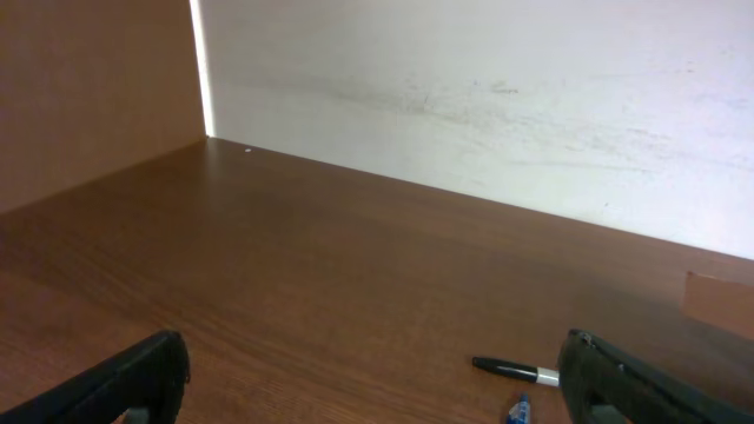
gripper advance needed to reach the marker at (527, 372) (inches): 5.9
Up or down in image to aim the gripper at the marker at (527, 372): down
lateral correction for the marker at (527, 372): right
